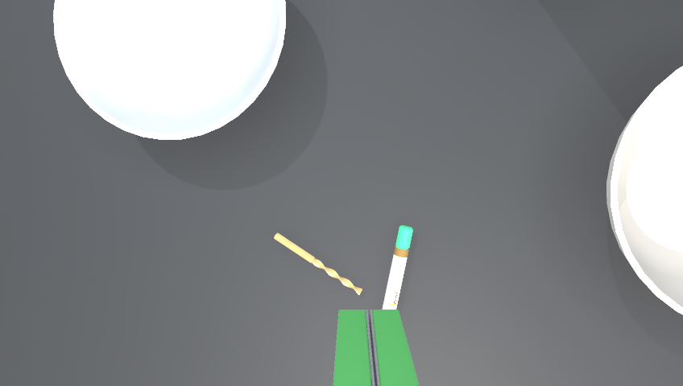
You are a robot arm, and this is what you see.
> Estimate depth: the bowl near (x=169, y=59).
196 millimetres
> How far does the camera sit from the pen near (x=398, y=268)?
189 millimetres
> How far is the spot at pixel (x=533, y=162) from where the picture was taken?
189 millimetres
